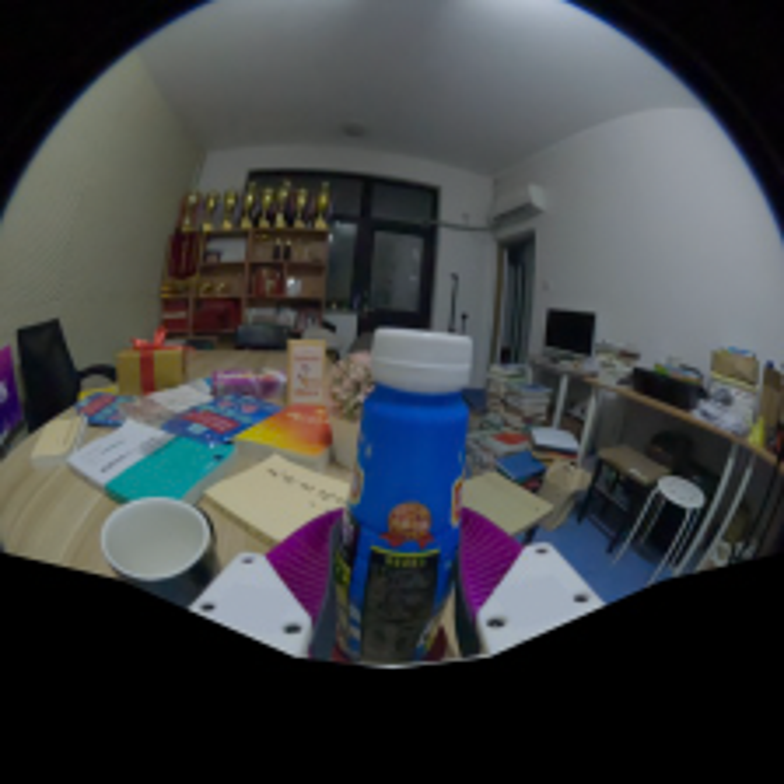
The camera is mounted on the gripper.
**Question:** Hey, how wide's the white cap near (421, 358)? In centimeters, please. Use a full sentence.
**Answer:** To grasp the white cap near (421, 358), the gripper must open about 1.9 centimeters.

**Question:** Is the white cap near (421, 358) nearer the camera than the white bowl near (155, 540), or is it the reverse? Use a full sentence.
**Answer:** Between the white cap near (421, 358) and the white bowl near (155, 540), the one more in the foreground is the white cap.

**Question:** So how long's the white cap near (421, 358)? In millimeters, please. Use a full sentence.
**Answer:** The longest side of the white cap near (421, 358) is approximately 32 millimeters.

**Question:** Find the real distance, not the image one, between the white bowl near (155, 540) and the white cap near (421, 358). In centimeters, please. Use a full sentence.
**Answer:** The distance separating the white bowl near (155, 540) and the white cap near (421, 358) is roughly 19.6 centimeters.

